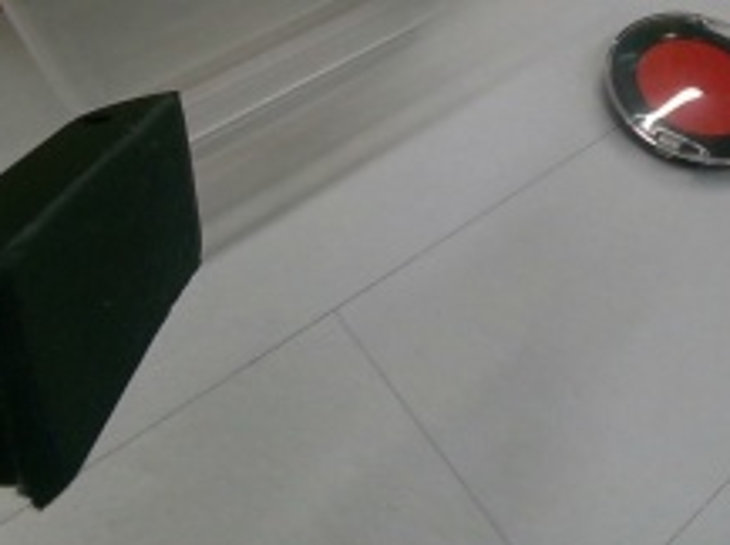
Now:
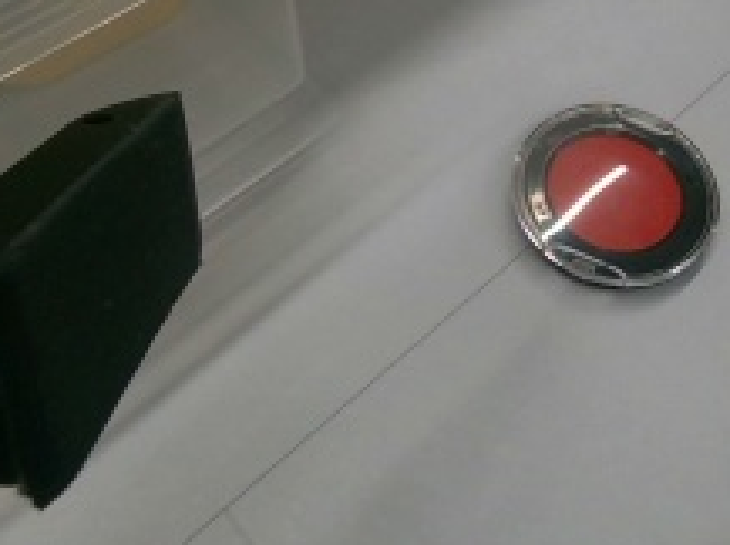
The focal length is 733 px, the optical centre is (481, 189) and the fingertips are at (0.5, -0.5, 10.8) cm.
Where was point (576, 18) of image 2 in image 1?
out of view
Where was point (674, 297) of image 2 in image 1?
out of view
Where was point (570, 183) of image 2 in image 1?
[657, 75]
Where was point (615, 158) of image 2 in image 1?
[699, 59]
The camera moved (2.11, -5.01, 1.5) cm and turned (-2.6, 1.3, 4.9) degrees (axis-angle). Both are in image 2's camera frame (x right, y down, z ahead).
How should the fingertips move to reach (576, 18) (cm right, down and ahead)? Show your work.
Same point in image 1: out of view, so can't triangulate
Depth: about 26.4 cm
Right of the camera = (x - centre x) * depth / focal length = (576 - 481) * 26.4 / 733 = 3.4 cm
Down from the camera = (y - centre y) * depth / focal length = (18 - 189) * 26.4 / 733 = -6.2 cm
From the fingertips = (right, down, depth) - fingertips = (3.4, -6.2, 26.4) - (0.5, -0.5, 10.8) = (2.9, -5.7, 15.6) cm
Would closing now pinch that exact spot? no
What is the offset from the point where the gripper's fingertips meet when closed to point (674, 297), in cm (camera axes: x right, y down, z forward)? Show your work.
Same point in image 1: out of view, so can't triangulate
Depth: about 20.9 cm
Right of the camera = (x - centre x) * depth / focal length = (674 - 481) * 20.9 / 733 = 5.5 cm
Down from the camera = (y - centre y) * depth / focal length = (297 - 189) * 20.9 / 733 = 3.1 cm
From the fingertips = (right, down, depth) - fingertips = (5.5, 3.1, 20.9) - (0.5, -0.5, 10.8) = (5.0, 3.6, 10.1) cm
Would closing now pinch that exact spot? no
